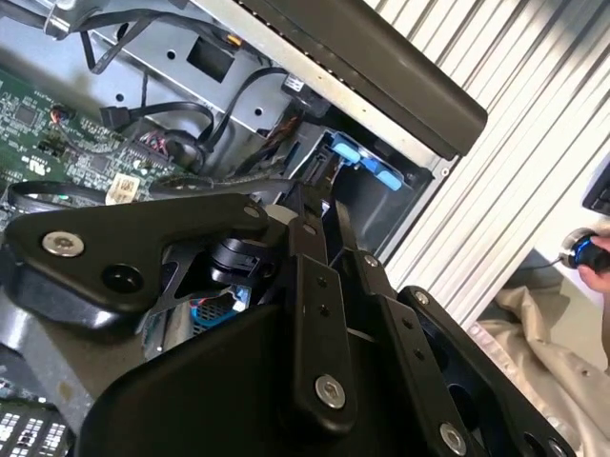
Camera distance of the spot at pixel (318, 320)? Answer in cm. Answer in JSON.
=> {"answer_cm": 7.9}
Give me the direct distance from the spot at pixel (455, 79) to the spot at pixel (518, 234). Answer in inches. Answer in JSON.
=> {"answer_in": 8.3}
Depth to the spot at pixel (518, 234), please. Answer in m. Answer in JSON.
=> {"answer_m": 0.460}
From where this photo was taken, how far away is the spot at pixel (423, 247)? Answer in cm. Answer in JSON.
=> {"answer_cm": 43.6}
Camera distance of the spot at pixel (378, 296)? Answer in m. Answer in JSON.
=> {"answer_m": 0.101}
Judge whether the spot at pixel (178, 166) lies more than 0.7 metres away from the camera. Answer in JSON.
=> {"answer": false}
